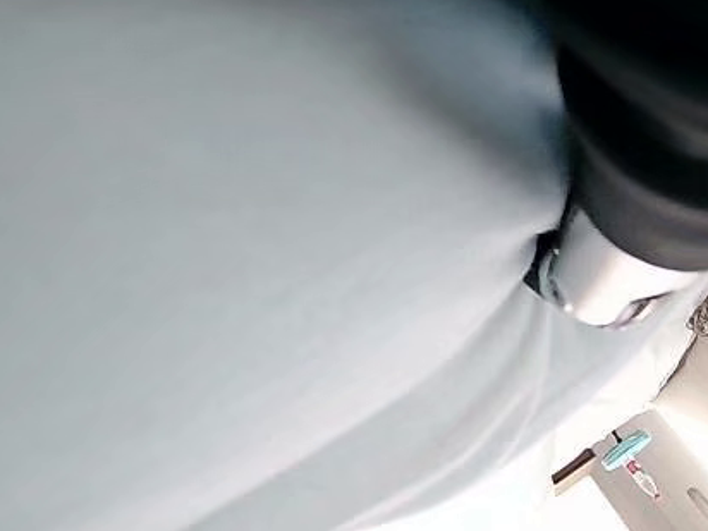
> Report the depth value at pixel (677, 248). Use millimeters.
102 millimeters
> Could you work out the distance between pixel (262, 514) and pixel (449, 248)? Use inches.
3.5 inches
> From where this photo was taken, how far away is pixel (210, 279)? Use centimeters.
10.6 centimeters
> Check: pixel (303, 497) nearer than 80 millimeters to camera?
no
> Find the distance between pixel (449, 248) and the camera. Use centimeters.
11.8 centimeters
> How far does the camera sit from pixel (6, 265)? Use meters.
0.092 meters
